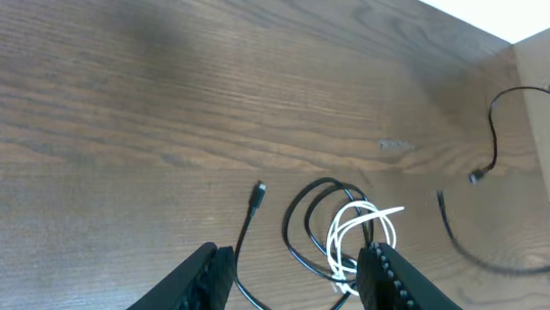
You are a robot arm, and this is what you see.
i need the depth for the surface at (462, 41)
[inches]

It's about 26.9 inches away.

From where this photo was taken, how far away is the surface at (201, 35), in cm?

Looks like 38.4 centimeters.

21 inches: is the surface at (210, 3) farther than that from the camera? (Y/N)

N

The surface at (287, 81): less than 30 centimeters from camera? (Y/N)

N

